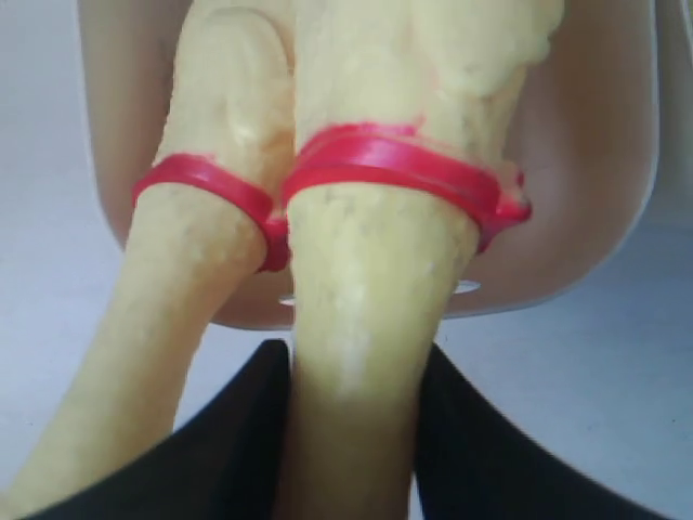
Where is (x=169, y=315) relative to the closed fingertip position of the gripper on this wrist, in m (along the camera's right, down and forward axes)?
(-0.045, -0.012, 0.012)

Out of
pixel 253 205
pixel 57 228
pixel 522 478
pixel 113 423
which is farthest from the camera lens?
pixel 57 228

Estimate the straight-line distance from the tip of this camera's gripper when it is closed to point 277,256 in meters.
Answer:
0.050

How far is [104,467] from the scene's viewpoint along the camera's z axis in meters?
0.115

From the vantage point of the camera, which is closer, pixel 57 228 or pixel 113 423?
pixel 113 423

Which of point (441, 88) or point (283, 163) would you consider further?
point (283, 163)

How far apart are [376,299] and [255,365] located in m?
0.027

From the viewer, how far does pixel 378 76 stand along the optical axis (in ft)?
0.328

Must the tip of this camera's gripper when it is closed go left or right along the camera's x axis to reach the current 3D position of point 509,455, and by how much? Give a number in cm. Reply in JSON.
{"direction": "right", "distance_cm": 2.1}

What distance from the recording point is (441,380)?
0.096m

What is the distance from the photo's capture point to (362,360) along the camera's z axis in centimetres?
9.6

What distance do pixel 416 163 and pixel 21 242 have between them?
28.6cm

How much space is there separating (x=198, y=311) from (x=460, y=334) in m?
0.204

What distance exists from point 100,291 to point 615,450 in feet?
1.010

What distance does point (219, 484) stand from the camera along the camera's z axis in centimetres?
6.6

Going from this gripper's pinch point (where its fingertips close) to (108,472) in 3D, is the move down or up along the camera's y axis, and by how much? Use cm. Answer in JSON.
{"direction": "down", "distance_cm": 1.9}

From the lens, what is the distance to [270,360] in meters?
0.104

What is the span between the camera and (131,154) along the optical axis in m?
0.173

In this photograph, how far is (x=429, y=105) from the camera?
0.099 m

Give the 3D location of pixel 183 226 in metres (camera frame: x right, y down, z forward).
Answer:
(-0.042, -0.002, 0.139)

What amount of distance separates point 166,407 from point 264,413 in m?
0.044

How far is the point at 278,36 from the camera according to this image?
6.01 inches

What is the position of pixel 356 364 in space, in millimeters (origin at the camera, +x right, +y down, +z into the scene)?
(2, 23, 96)

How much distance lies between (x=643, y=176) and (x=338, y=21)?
0.116 metres

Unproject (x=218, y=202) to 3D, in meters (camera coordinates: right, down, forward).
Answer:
(-0.034, -0.009, 0.141)

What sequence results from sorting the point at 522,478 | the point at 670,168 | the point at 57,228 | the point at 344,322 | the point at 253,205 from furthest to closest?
the point at 57,228, the point at 670,168, the point at 253,205, the point at 344,322, the point at 522,478
